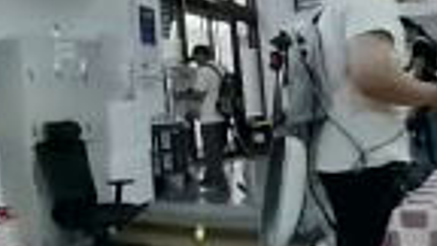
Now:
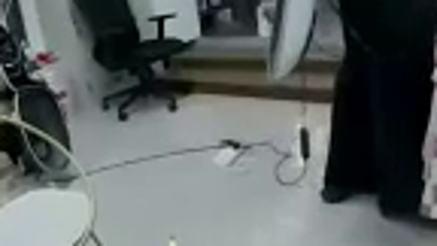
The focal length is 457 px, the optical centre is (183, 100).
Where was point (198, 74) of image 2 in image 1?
[150, 238]
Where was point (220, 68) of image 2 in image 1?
[171, 233]
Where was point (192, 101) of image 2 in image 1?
out of view
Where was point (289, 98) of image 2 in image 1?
out of view
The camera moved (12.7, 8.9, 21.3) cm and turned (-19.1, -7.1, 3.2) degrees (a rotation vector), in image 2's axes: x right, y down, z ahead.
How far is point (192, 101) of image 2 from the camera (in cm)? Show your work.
Same point in image 1: out of view, so can't triangulate
Depth ~ 348.7 cm
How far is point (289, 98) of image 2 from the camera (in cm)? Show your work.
Same point in image 1: out of view, so can't triangulate
Depth ~ 314.6 cm
